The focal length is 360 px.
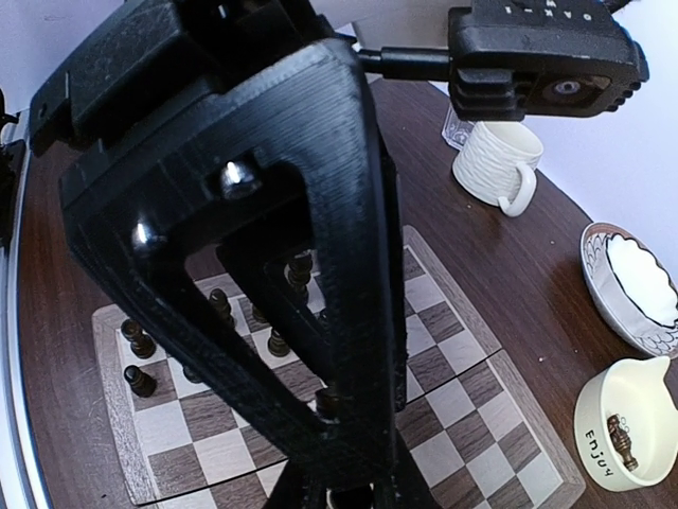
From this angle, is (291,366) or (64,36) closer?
(291,366)

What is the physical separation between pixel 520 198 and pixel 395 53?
34.2 centimetres

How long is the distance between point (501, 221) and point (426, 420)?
282 millimetres

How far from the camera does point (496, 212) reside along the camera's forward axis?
1.384 feet

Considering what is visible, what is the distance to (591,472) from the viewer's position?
0.220 metres

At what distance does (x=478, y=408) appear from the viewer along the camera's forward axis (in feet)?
0.754

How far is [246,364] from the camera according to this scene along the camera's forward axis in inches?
2.53

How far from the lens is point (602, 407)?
0.746 feet

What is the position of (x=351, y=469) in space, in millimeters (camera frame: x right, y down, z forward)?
(1, 46, 66)

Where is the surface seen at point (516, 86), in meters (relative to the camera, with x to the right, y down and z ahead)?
(0.043, -0.042, 0.077)

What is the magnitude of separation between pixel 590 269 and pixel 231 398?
0.405 m

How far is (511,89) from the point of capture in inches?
3.03

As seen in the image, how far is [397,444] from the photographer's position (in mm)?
79

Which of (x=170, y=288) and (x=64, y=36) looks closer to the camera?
(x=170, y=288)

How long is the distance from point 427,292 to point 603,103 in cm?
22.5

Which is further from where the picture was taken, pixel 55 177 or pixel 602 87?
pixel 55 177

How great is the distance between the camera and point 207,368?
6.2 cm
